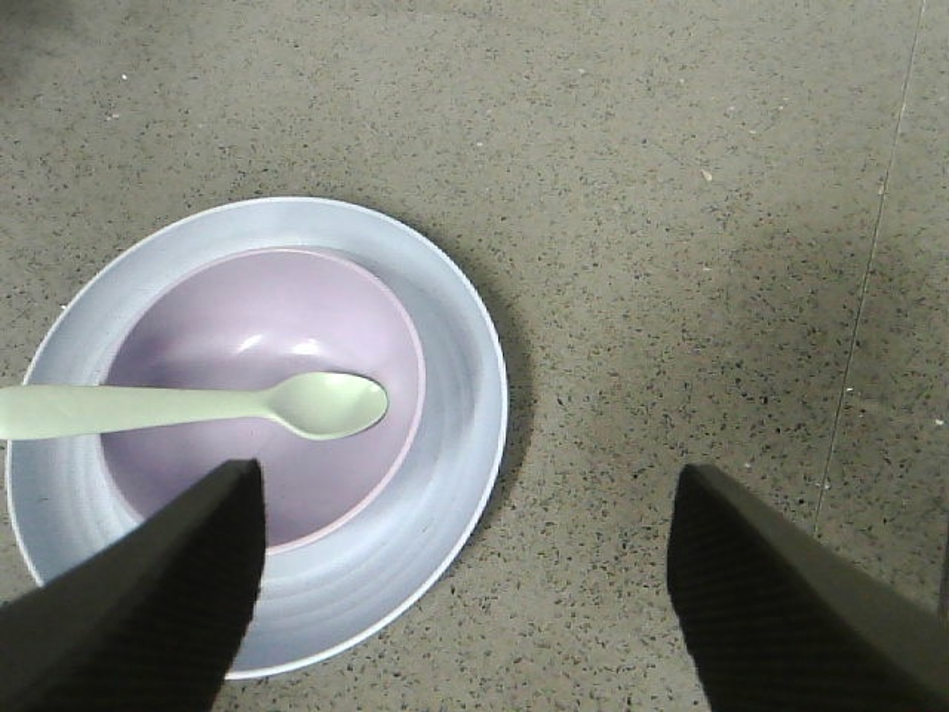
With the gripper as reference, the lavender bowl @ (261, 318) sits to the left.
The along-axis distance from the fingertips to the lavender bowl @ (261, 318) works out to 235 mm.
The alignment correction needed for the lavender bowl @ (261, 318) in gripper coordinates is 101 mm to the left and 50 mm down.
